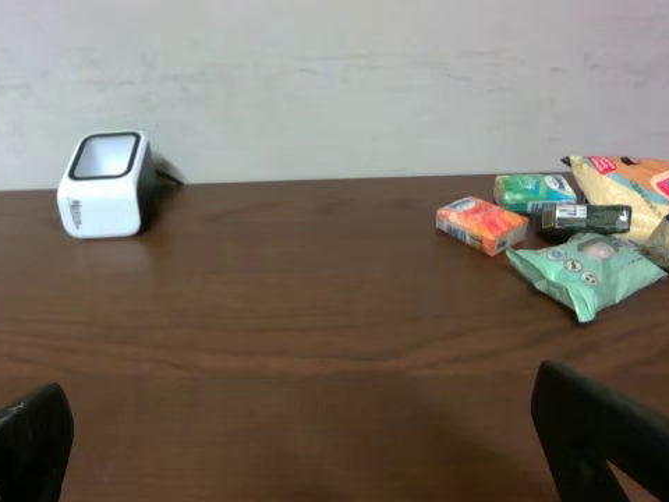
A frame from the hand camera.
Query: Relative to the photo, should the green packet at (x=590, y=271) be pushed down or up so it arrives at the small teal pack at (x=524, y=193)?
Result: up
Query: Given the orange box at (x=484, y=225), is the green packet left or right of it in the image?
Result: right
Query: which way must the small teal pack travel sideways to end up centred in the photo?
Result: left
